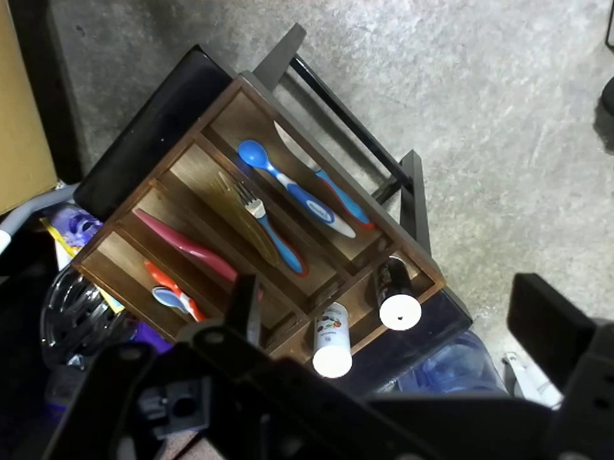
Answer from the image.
is the dark wooden chair thinner than 10 centimetres across
A: Yes
B: No
Answer: A
Distance of the white-sided canister from the lens?
A: 74.4 centimetres
B: 51.0 centimetres
Answer: B
Compute the norm of the vector from the white-sided canister near (331,339) to the partitioned cutlery tray near (362,305).
A: 45.1 centimetres
B: 6.6 centimetres
C: 12.5 centimetres
D: 23.8 centimetres
Answer: B
How far off is the blue-bowled spoon near (318,209) from the dark-sided can near (395,294)?
A: 7.9 centimetres
B: 18.0 centimetres
C: 5.3 centimetres
D: 12.0 centimetres
Answer: D
